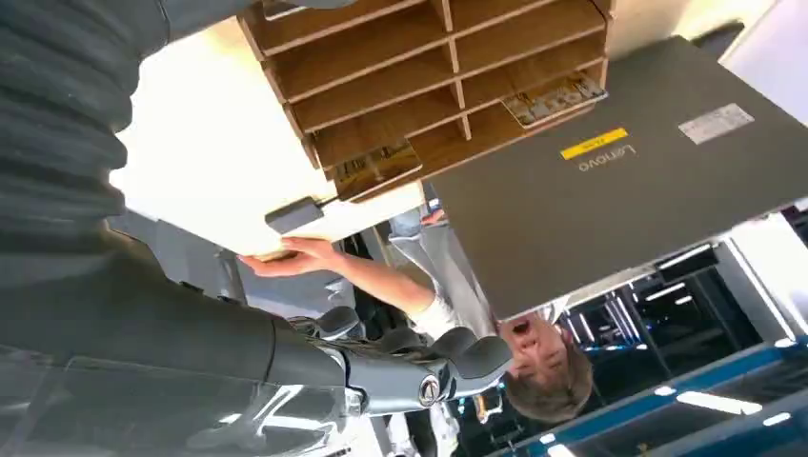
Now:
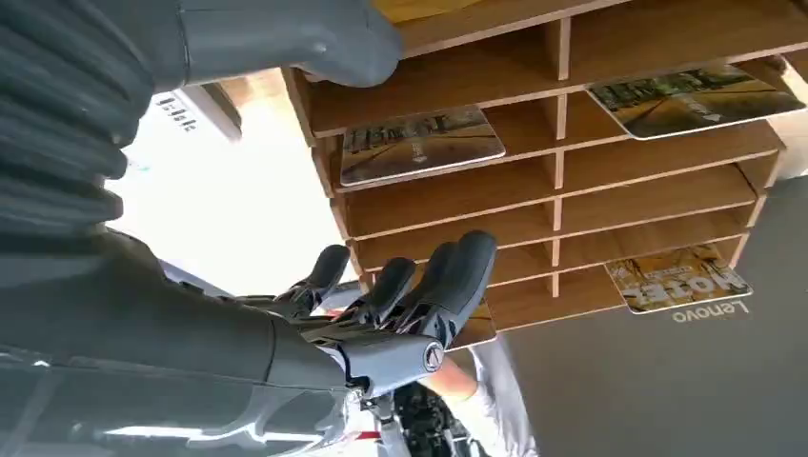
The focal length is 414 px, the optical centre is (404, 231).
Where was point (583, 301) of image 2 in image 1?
[492, 139]
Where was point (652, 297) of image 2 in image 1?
[537, 114]
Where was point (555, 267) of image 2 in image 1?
[462, 109]
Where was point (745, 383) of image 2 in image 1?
[634, 203]
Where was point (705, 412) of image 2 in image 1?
[606, 231]
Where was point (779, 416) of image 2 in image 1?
[657, 220]
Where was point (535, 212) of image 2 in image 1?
[437, 60]
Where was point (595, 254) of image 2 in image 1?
[492, 92]
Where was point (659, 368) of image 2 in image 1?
[570, 207]
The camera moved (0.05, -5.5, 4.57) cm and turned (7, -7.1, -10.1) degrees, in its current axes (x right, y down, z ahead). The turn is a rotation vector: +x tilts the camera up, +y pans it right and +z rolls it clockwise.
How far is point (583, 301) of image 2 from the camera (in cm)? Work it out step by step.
Match in image 1: (492, 139)
Lens distortion: small
With the camera's turn undone = (492, 139) rotated by (-7, 7.1, 10.1) degrees = (556, 210)
Shift in y = 210 - 301 = -91 px
Pixels from centre = 210 - 231 = -21 px
Depth = (focal length * move down - pixels from centre * move ahead) / shift = (414 * (-5.5) - (-21) * 4.57) / (-91) = (-2277 - (-95.97)) / (-91) = -2181.03 / (-91) = 24.0 cm
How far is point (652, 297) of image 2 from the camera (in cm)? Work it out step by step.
Match in image 1: (537, 114)
Lens distortion: small
With the camera's turn undone = (537, 114) rotated by (-7, 7.1, 10.1) degrees = (607, 192)
Shift in y = 192 - 297 = -105 px
Pixels from centre = 192 - 231 = -39 px
Depth = (focal length * move down - pixels from centre * move ahead) / shift = (414 * (-5.5) - (-39) * 4.57) / (-105) = (-2277 - (-178.23)) / (-105) = -2098.77 / (-105) = 20.0 cm
